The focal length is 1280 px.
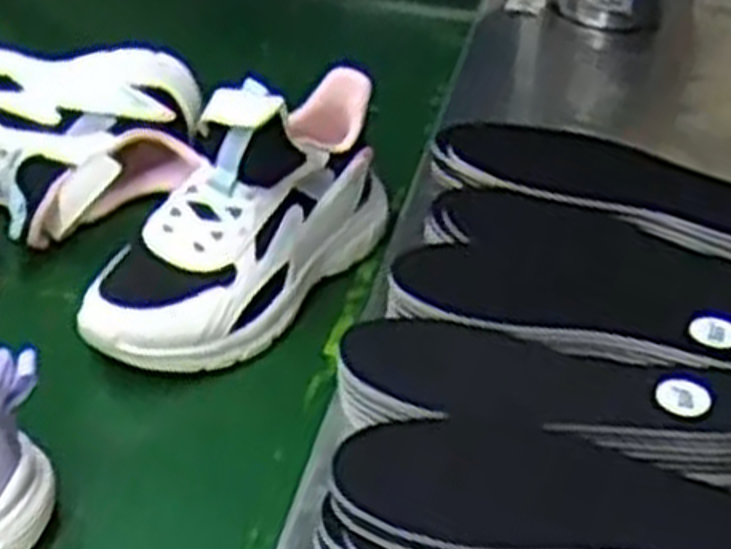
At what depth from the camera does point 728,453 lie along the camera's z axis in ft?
2.168

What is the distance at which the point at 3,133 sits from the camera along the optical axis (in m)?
0.854

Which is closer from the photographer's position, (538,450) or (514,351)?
(538,450)

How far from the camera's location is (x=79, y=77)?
2.926ft

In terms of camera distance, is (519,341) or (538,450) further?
(519,341)

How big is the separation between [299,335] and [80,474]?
0.631 ft

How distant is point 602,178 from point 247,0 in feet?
2.064

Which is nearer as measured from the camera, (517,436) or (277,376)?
(517,436)

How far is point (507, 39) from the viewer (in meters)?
1.179

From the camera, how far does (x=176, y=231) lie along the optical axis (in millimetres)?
774

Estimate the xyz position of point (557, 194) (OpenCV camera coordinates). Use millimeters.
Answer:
(129, -54, 865)

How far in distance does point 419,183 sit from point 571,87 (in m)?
0.312

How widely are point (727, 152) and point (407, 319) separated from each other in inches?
29.85

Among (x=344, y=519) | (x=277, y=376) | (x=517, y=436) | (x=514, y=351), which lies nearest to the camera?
(x=344, y=519)

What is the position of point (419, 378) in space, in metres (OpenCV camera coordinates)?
(0.029, 0.055, 0.678)

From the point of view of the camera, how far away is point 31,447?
2.127 feet

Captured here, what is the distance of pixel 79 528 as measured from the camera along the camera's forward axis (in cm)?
66.4

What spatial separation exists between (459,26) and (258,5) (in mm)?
231

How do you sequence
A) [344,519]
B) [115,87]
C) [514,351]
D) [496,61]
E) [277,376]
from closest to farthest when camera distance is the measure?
1. [344,519]
2. [514,351]
3. [277,376]
4. [115,87]
5. [496,61]

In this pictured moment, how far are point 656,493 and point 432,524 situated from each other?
11.0cm

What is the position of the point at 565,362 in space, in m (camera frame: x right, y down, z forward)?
(0.110, 0.048, 0.709)

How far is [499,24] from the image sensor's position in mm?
1173

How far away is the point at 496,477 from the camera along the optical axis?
605 mm
